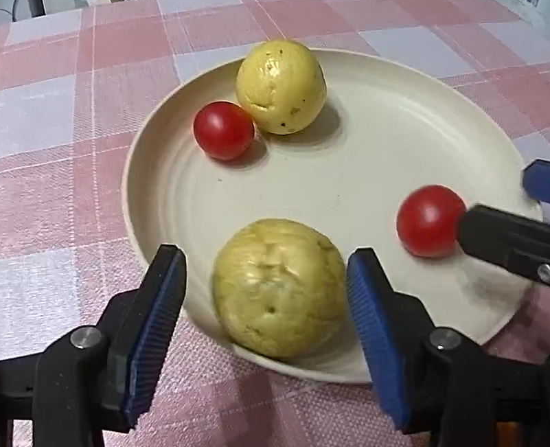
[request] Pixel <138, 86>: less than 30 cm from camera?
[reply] Yes
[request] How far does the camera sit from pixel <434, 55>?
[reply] The camera is 30.1 cm from pixel <434, 55>.
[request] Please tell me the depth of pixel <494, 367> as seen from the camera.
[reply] It's 7.6 cm away.
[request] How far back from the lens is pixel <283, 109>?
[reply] Maybe 20.0 cm.
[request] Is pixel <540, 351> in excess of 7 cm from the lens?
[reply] Yes
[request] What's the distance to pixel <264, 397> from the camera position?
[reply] The camera is 14.9 cm from pixel <264, 397>.
